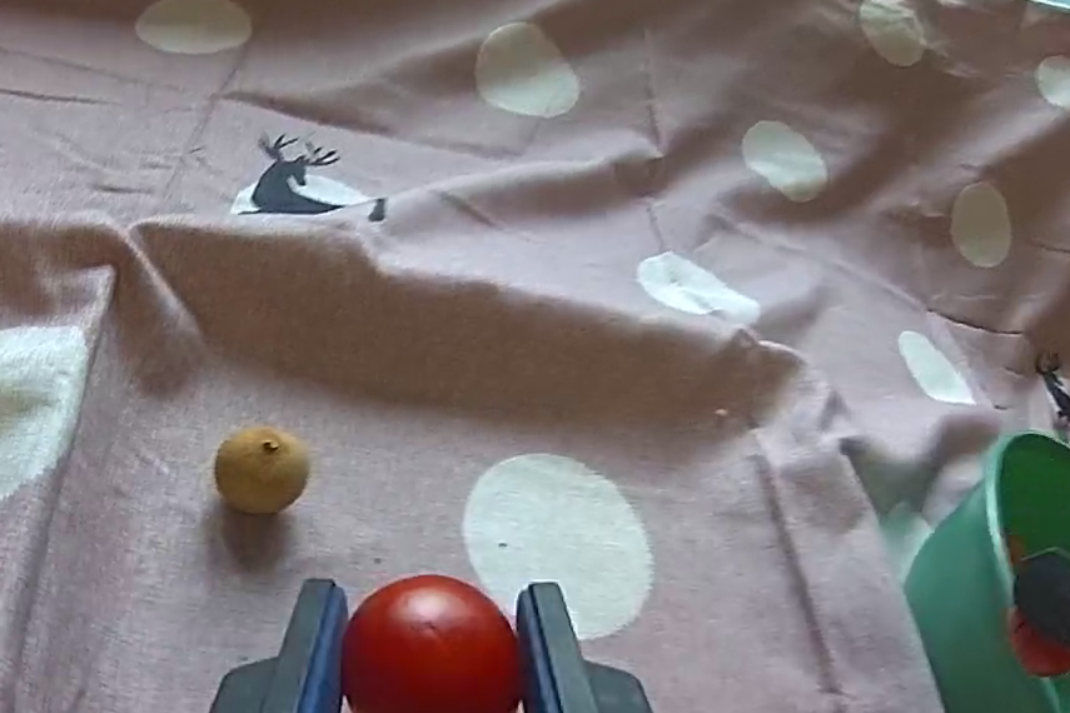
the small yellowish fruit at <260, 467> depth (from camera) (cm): 20.5
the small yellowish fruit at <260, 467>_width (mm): 27
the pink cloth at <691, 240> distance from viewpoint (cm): 40.5
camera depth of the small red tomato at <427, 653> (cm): 10.5
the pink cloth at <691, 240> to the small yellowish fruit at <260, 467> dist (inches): 11.7
